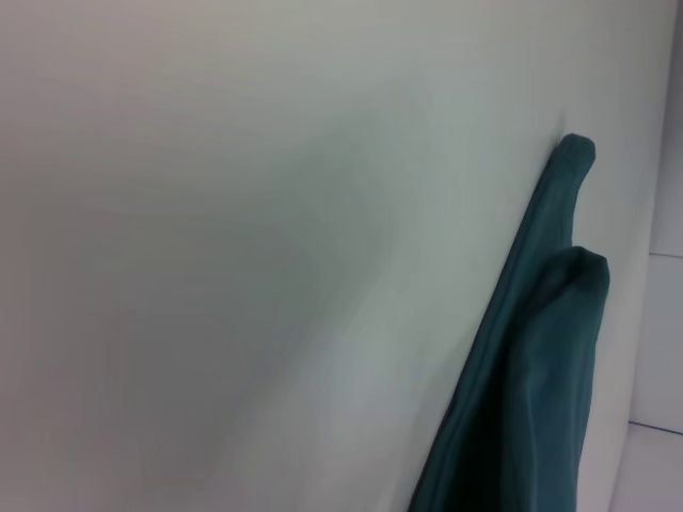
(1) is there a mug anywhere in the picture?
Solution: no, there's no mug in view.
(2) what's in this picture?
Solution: a dark teal piece of folded fabric lies on a plain, pale surface, with a shadowy patch to its left and some pale panels along the right edge.
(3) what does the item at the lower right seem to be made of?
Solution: some kind of fabric
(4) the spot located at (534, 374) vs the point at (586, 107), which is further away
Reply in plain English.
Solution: I'd go with the point at (586, 107).
